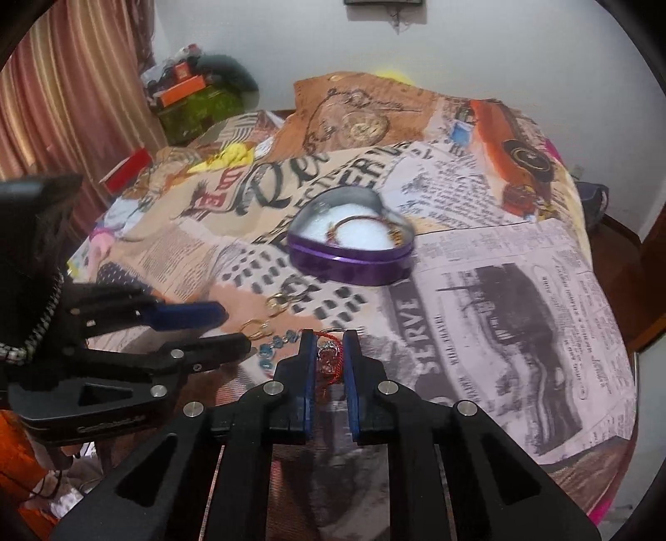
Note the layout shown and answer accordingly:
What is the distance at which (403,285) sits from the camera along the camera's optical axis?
0.195 m

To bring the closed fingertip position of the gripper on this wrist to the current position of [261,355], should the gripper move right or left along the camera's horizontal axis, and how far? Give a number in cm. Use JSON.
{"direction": "left", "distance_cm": 4.0}

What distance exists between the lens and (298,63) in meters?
1.146

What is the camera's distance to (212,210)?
12.12 inches

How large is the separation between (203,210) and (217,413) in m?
0.293

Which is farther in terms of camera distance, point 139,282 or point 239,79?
point 239,79

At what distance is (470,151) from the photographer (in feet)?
1.456

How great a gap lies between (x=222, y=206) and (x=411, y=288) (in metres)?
0.266

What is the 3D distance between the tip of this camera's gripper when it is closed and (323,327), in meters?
0.035

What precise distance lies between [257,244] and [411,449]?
217 mm

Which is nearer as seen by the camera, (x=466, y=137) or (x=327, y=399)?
(x=327, y=399)

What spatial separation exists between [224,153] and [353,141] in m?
0.330

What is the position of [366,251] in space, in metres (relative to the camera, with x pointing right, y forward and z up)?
(0.029, 0.176, 0.016)

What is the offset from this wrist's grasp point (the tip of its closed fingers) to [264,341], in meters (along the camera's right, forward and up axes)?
(-0.040, 0.031, -0.007)

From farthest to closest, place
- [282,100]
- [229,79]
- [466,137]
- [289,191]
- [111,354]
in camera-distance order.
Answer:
[282,100] > [229,79] > [466,137] > [289,191] > [111,354]

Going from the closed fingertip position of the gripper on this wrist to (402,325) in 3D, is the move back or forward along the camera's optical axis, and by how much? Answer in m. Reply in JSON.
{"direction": "forward", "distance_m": 0.037}

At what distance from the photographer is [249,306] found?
0.184 m

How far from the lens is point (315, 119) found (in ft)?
1.835

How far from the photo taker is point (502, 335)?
0.149m

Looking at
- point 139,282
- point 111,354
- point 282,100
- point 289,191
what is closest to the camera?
point 111,354

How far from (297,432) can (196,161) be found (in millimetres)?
1025

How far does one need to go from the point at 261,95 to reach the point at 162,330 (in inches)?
71.57

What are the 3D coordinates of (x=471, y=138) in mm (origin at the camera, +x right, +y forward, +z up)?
(345, 471, 320)

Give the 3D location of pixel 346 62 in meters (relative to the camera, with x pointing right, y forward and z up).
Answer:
(0.125, 1.064, 1.183)

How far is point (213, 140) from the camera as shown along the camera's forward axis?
957 mm

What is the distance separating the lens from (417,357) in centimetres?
14.6

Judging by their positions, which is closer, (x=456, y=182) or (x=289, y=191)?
(x=456, y=182)
